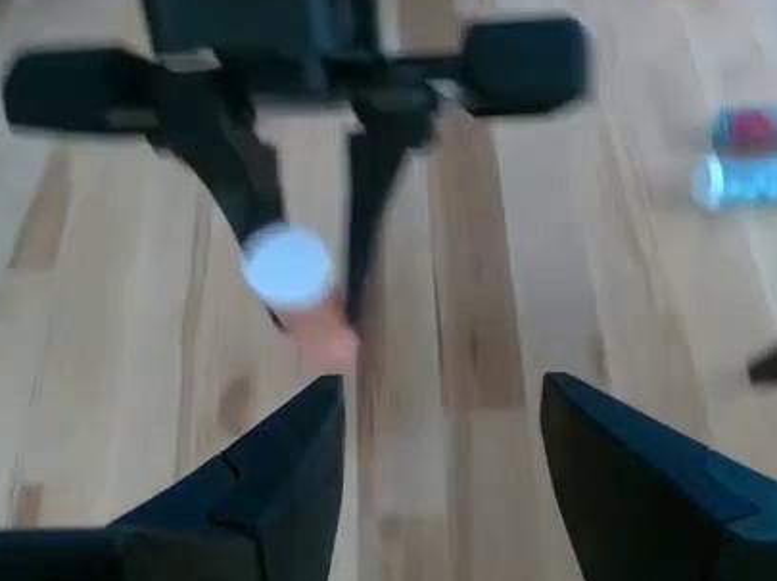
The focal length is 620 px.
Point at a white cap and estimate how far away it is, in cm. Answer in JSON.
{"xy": [286, 265], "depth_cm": 19.3}
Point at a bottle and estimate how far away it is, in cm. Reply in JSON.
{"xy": [768, 179], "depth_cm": 35.2}
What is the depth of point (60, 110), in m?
0.186
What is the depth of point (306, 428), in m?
0.083
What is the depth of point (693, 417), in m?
0.313
